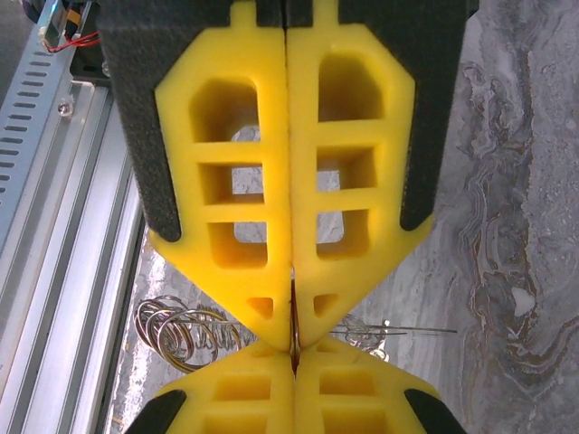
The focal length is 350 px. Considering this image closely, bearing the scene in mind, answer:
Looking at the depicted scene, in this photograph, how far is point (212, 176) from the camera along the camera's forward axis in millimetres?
64

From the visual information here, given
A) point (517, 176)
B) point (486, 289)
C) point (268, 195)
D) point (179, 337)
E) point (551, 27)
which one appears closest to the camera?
point (268, 195)

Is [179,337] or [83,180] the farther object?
[83,180]

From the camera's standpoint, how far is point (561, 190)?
11.83 inches

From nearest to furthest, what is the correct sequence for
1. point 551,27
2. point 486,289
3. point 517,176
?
point 486,289
point 517,176
point 551,27

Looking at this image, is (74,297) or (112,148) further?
(112,148)

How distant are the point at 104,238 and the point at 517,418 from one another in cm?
32.1

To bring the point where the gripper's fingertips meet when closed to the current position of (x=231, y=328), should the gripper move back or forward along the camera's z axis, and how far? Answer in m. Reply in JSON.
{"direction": "forward", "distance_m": 0.143}

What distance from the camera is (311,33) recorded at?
51 mm

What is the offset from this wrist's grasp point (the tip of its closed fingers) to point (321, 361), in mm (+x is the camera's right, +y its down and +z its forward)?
(5, -5, -19)

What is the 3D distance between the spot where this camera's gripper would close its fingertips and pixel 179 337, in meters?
0.170

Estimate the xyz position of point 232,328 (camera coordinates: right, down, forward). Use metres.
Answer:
(-0.039, 0.075, 0.237)

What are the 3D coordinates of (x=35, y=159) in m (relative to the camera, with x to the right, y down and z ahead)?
(-0.203, -0.046, 0.279)

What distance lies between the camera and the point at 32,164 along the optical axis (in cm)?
27.8

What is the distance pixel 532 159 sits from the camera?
30.8 centimetres

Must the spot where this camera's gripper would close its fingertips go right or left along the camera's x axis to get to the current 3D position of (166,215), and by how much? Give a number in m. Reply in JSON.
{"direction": "left", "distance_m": 0.023}

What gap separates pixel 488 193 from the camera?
0.295 meters

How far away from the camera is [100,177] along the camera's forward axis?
27.9 cm

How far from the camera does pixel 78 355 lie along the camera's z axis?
0.237 metres

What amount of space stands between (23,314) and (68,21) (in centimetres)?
25.5

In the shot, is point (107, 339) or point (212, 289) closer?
point (212, 289)

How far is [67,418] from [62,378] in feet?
0.081

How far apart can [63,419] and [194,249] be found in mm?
239

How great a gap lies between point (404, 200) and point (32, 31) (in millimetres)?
397

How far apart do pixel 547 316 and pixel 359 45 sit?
11.78 inches

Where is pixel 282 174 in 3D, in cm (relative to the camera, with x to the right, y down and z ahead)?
(-0.1, -0.7, 5.9)

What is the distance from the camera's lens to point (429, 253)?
275 millimetres
